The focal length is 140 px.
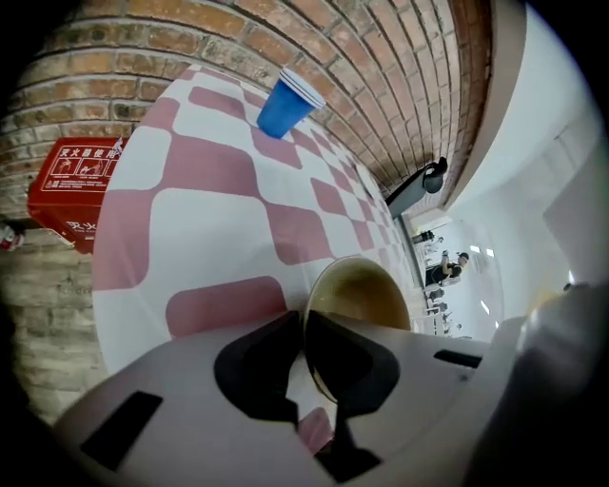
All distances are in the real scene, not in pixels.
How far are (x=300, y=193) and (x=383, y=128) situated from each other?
53.7 cm

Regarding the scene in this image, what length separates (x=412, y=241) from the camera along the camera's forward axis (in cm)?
115.3

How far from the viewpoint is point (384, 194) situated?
1046 millimetres

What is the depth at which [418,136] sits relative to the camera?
47.5 centimetres

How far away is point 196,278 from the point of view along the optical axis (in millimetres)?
80

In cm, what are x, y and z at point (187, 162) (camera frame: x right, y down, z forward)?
(-10.1, -7.0, 9.6)

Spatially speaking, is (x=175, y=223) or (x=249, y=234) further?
(x=249, y=234)

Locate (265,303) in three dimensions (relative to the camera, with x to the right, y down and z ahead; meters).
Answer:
(-0.030, 0.048, 0.107)

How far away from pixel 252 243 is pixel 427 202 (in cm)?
245.8

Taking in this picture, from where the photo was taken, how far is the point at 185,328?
0.212 feet

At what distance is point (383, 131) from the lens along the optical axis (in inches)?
17.34

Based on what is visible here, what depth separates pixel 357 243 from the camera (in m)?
0.253

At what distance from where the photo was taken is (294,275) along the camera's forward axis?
135 millimetres

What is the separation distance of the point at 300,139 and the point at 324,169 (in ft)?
0.261

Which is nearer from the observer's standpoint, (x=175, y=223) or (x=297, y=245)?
(x=175, y=223)

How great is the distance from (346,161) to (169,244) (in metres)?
0.498

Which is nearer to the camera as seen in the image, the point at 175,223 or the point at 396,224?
the point at 175,223
